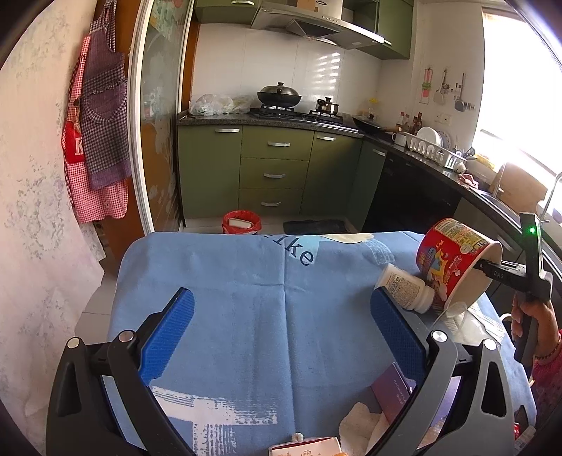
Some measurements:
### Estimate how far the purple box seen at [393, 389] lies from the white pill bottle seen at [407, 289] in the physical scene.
0.139 m

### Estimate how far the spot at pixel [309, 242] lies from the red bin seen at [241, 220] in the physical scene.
1.114 m

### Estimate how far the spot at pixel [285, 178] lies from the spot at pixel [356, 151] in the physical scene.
0.561 m

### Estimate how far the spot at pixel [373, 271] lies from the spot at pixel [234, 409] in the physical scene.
0.260 m

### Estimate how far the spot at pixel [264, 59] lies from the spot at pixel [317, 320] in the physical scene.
1.849 m

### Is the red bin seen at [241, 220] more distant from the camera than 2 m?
nope

